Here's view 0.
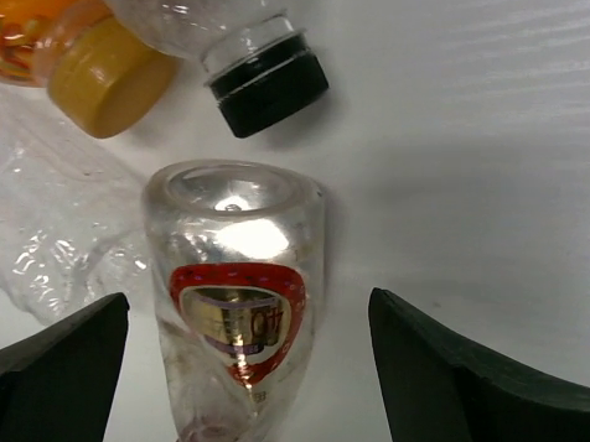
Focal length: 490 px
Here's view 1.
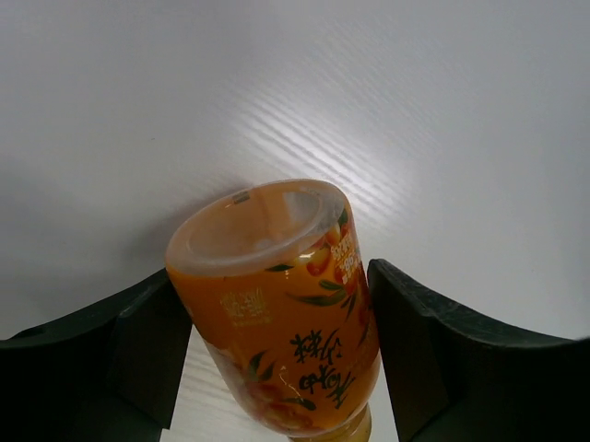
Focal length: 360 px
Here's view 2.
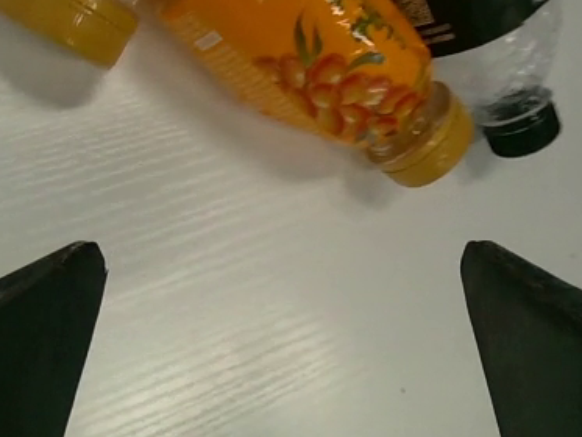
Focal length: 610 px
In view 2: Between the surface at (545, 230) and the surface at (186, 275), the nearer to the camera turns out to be the surface at (186, 275).
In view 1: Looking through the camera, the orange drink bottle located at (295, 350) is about 10.2 centimetres away.
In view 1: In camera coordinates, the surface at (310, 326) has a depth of 10.1 centimetres.
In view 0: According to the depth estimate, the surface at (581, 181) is 14.3 centimetres from the camera.
